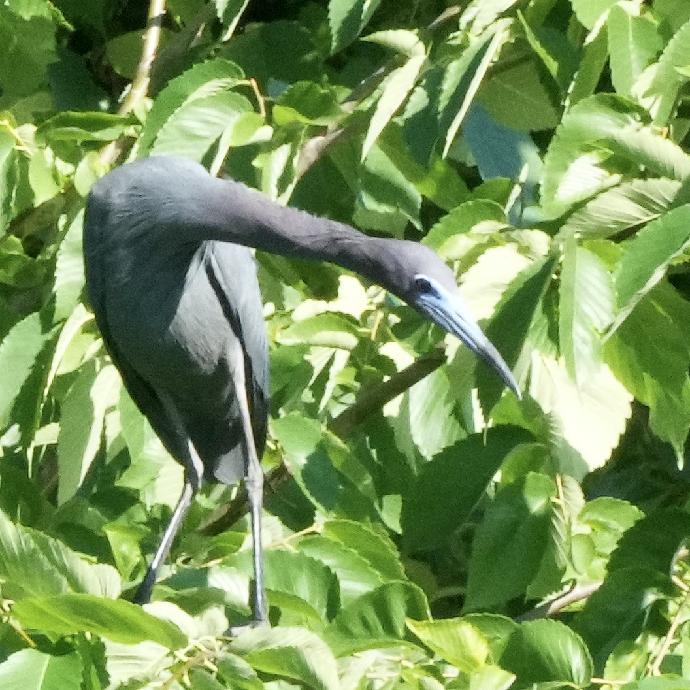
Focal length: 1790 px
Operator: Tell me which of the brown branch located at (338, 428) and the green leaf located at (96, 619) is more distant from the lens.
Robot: The brown branch
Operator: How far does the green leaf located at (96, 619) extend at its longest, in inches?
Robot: 3.6 inches
